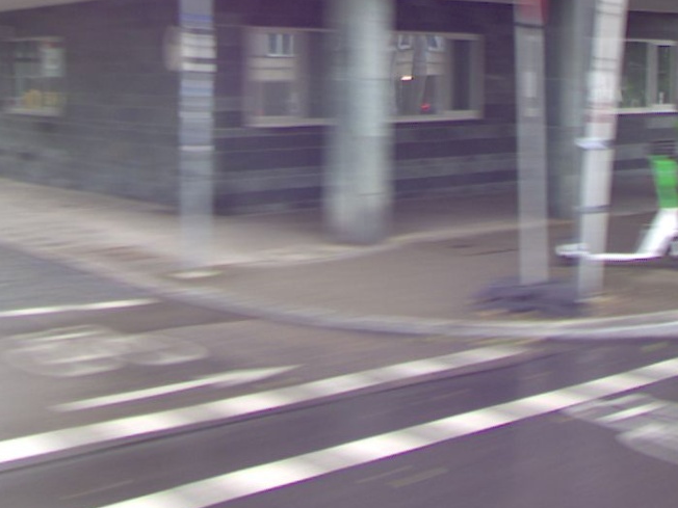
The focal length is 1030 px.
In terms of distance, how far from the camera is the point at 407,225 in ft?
40.6

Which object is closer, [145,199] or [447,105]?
[145,199]

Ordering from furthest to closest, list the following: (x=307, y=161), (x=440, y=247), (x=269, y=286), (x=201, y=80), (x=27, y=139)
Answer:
1. (x=27, y=139)
2. (x=307, y=161)
3. (x=201, y=80)
4. (x=440, y=247)
5. (x=269, y=286)

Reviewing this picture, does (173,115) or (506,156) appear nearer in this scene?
(173,115)

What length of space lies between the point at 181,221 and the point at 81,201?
2632 mm

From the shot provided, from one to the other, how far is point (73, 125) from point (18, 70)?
121 inches

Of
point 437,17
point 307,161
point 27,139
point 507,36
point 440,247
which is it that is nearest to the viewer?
point 440,247

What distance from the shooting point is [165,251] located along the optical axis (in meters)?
10.6

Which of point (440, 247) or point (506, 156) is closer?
point (440, 247)

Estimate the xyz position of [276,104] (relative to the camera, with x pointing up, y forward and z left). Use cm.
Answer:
(199, 1418, 87)

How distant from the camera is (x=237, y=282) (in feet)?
29.6

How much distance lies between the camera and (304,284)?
901cm

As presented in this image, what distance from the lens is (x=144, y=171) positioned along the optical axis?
14667 millimetres

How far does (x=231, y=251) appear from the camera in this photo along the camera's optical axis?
10779 mm

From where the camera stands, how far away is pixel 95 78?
15.6 metres

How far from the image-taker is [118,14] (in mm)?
14879

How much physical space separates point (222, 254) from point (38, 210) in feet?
14.4

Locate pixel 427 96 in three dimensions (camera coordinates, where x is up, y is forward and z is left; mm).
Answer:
(2366, 16046, -1374)

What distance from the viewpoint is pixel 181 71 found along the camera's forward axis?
13.6 m

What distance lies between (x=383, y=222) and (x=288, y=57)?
12.5ft

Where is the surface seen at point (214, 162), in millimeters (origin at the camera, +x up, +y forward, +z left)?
(1133, 13278, 1623)

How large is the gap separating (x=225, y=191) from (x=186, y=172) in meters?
0.75

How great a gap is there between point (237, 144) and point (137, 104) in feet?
7.14
